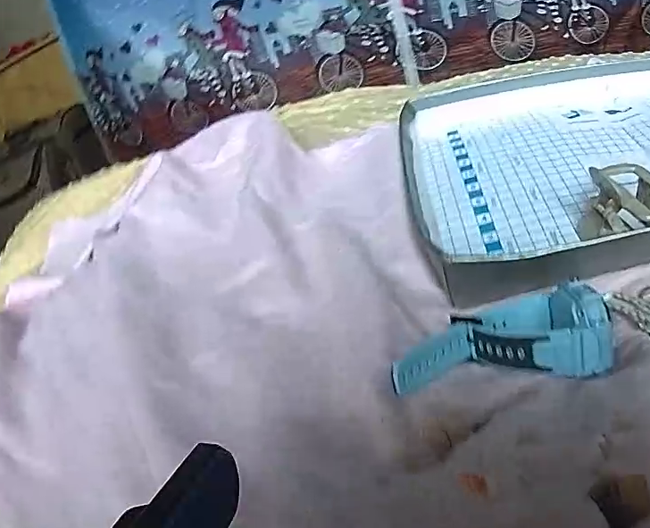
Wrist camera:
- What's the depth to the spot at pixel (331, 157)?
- 0.462 m from the camera.
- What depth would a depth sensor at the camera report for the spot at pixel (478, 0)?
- It's 0.985 m away.
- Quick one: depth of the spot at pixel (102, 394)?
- 0.264 m, roughly.
